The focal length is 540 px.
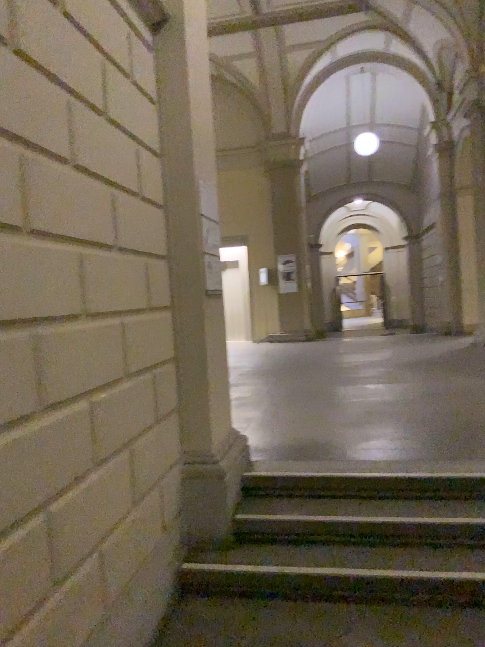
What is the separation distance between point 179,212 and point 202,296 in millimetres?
508

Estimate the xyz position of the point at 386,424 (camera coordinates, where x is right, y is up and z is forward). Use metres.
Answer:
(1.15, -0.86, 4.27)

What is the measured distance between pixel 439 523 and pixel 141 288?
2019mm

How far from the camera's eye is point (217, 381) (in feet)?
10.8

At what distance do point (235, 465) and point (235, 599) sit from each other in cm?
90

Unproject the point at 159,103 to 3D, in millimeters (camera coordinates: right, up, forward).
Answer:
(-449, 1161, 2928)

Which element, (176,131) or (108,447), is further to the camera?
(176,131)

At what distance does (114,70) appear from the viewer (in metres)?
2.40

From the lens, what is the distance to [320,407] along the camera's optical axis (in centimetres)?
494

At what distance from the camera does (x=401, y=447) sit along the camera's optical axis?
12.2 ft

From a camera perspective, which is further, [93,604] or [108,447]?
[108,447]

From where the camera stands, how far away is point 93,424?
2031 millimetres

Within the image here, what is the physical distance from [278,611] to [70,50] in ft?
8.47

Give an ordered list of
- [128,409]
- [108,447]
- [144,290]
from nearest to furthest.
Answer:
[108,447] → [128,409] → [144,290]

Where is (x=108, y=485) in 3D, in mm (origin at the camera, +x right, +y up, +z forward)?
(-528, -672, 2135)

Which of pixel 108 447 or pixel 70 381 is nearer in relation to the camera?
pixel 70 381

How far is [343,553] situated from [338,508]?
1.04 feet

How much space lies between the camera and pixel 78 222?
2.00 m

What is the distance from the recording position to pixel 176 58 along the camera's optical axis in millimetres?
3082

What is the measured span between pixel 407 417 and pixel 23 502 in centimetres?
348

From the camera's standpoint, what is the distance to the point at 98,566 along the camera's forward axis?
2.01 m

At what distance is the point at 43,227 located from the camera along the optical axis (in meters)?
1.74

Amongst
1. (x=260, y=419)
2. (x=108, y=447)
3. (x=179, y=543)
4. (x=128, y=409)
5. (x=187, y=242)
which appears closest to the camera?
(x=108, y=447)
